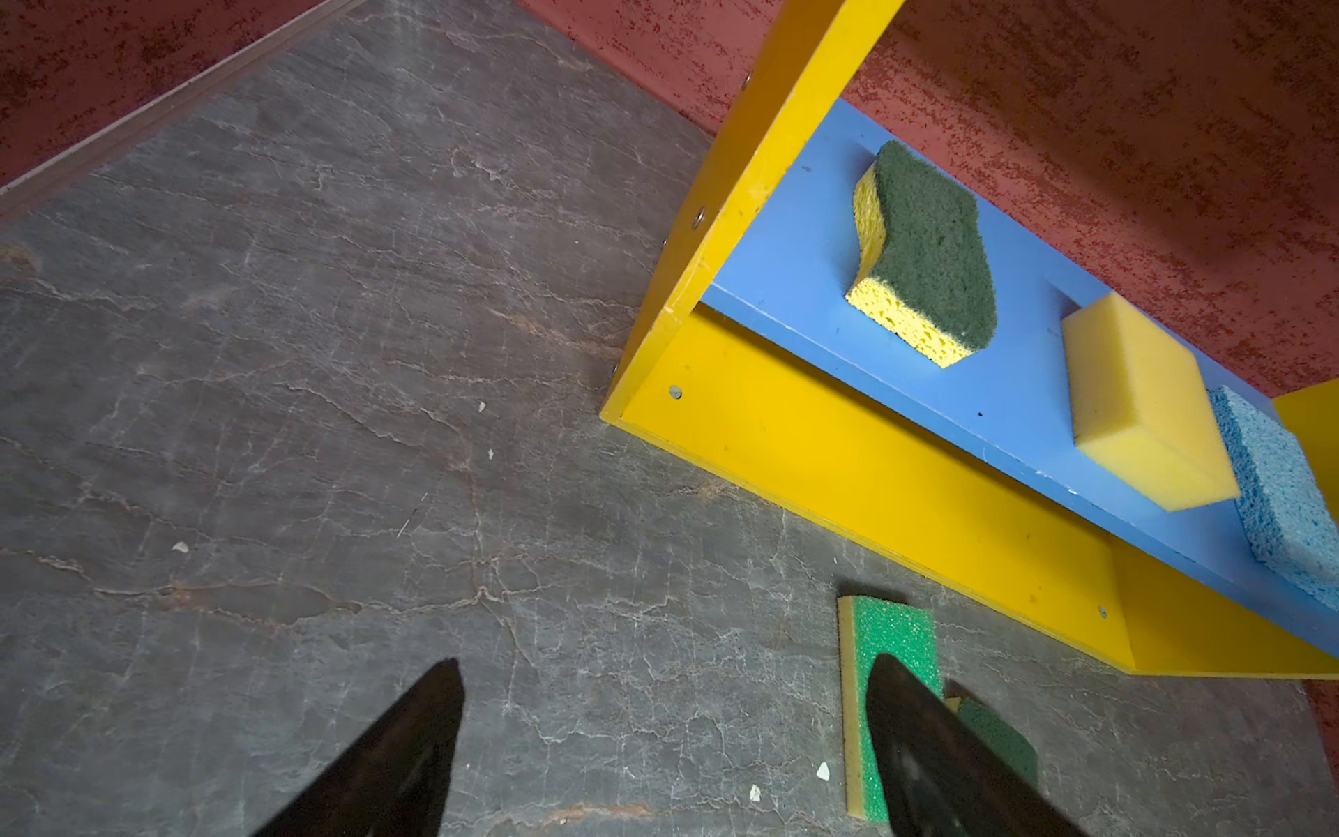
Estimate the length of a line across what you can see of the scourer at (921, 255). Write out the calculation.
Physical span ≈ 8.7 cm
Opposite edges: (853, 207), (996, 308)
Apparent span = √((996 - 853)² + (308 - 207)²) = 175 px
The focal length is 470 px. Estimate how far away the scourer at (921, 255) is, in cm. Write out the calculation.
Distance = focal length · physical span / apparent span = 470 · 8.7 / 175 = 23.4 cm
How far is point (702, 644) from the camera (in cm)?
28.3
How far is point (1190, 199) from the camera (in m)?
0.43
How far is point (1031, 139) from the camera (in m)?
0.43
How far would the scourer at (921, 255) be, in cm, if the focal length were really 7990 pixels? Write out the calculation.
Distance = focal length · physical span / apparent span = 7990 · 8.7 / 175 = 397.2 cm
